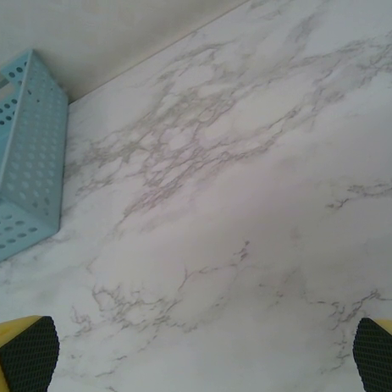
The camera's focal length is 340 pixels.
Distance from the fingertips to the blue basket seen at (9, 169): 30.1 cm.
